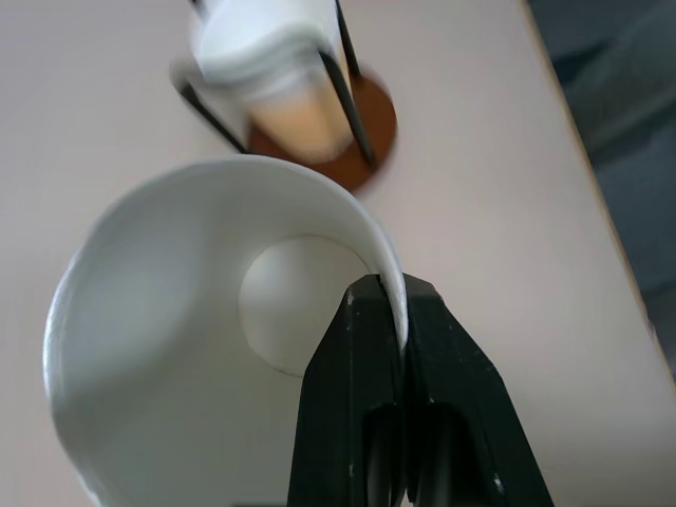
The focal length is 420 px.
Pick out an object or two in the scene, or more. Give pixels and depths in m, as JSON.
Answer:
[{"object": "held cup", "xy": [160, 350], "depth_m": 0.106}]

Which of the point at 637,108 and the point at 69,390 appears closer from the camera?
the point at 69,390

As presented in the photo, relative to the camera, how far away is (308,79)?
0.20 meters

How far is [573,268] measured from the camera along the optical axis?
22.4 centimetres

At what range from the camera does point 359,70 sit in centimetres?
26.8

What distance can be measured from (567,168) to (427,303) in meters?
0.21

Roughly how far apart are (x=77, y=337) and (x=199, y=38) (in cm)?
16.0

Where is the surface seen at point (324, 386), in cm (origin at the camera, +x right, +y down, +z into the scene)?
(-0.2, 1.9, 6.1)

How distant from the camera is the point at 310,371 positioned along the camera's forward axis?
0.208ft

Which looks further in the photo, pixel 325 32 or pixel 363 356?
pixel 325 32

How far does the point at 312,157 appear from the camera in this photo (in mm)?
262

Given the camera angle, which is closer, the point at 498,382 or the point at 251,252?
the point at 498,382

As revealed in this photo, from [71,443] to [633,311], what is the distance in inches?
9.60

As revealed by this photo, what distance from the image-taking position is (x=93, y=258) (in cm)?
8.1

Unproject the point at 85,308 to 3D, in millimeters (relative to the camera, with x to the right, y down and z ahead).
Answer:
(-50, 11, 82)

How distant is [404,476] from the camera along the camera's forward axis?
0.07 metres

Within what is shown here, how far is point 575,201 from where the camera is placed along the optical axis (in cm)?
23.2

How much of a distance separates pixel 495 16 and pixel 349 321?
274 mm
